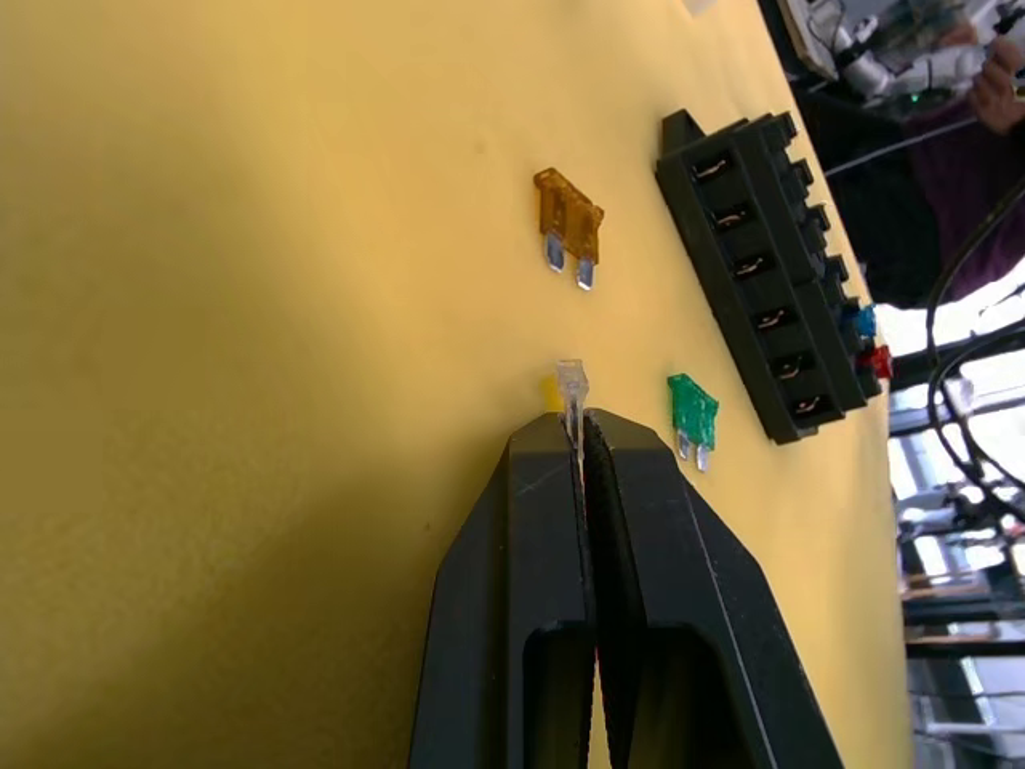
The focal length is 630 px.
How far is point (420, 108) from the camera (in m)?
0.102
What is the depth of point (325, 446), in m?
0.069
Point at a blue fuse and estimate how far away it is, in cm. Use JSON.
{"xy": [695, 409], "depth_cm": 14.7}
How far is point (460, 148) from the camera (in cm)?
10.7
